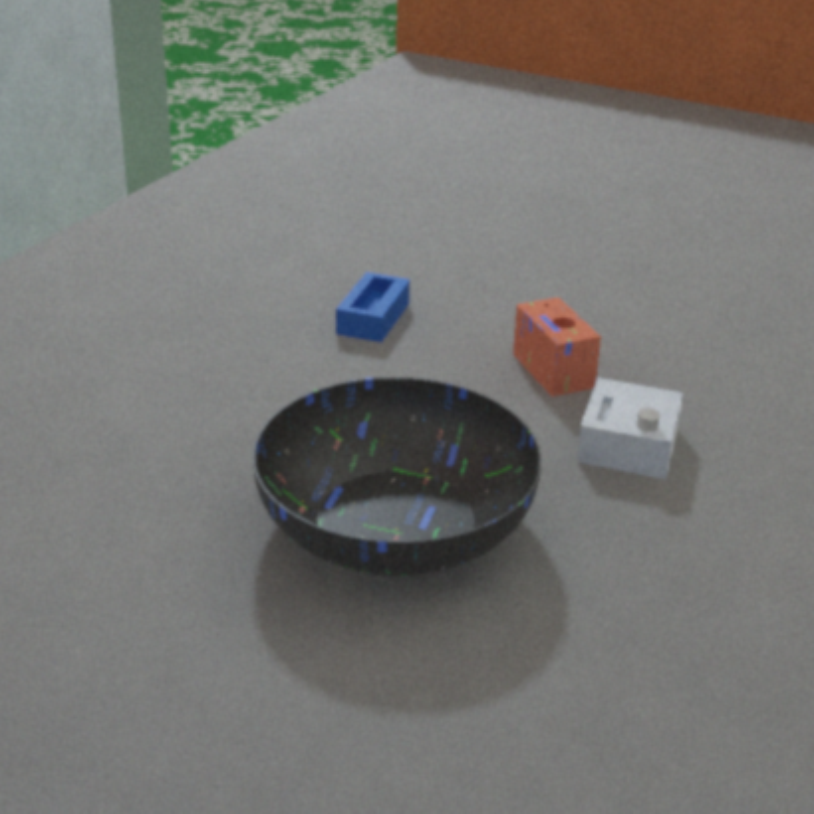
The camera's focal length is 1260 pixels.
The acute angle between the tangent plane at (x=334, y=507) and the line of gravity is 90 deg.
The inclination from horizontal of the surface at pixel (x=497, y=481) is 39 deg.
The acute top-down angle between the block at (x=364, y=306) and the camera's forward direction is 17 deg.
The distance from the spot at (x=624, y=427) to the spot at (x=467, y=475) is 0.107m.
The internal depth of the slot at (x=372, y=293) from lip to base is 0.013m.
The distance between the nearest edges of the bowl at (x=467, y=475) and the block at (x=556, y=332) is 0.099m.
